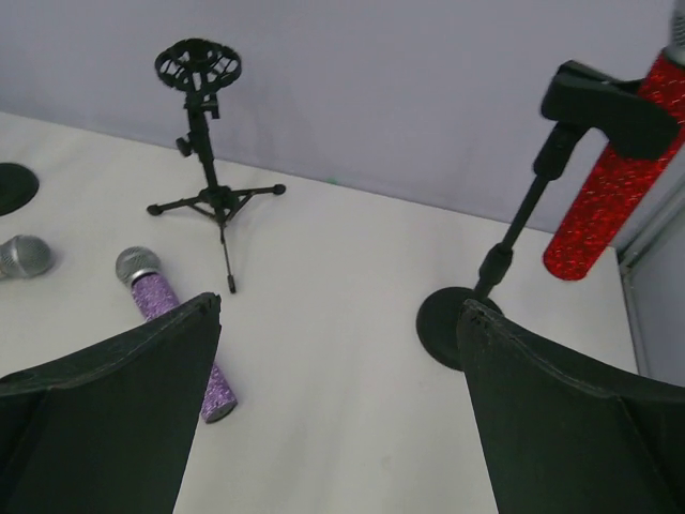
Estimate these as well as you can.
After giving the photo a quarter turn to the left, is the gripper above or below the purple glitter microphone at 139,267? above
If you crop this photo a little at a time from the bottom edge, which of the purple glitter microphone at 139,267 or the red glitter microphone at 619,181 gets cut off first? the purple glitter microphone
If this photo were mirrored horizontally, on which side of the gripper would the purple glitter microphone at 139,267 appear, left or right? right
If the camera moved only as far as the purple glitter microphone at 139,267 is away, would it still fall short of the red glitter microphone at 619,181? no
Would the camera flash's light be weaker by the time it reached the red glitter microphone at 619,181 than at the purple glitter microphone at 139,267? no
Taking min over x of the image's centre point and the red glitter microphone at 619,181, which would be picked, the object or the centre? the centre
